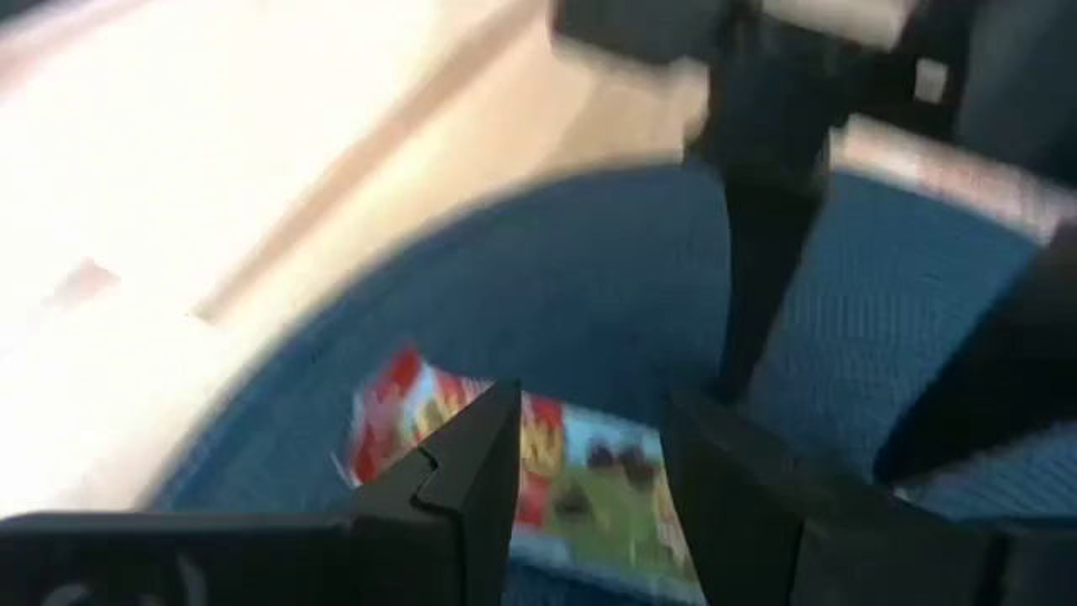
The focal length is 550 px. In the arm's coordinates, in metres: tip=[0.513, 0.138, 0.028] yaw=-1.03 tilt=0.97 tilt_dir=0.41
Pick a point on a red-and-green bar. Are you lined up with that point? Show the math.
Red-and-green bar: at (556, 472)
Going straight down, the gripper lands at: (561, 450)
Error right in the image ≈ -0.001 m
Error up in the image ≈ -0.006 m
Image right, in the arm's axes = (cos(yaw), sin(yaw)) = (cos(-1.03), sin(-1.03)) = (0.515, -0.857)
Image up, in the arm's axes = (-sin(yaw), cos(yaw)) = (0.857, 0.515)
Move = error right * image right + error up * image up = -0.001 * (0.515, -0.857) + (-0.006) * (0.857, 0.515) = (-0.006, -0.002) m
Goal = tip + move = (0.513, 0.138) + (-0.006, -0.002) = (0.507, 0.136) m
Length of the move = sqrt((-0.006)^2 + (-0.002)^2) = 0.006 m
Lined up (within 0.02 m)? 0.006 < 0.02, so yes
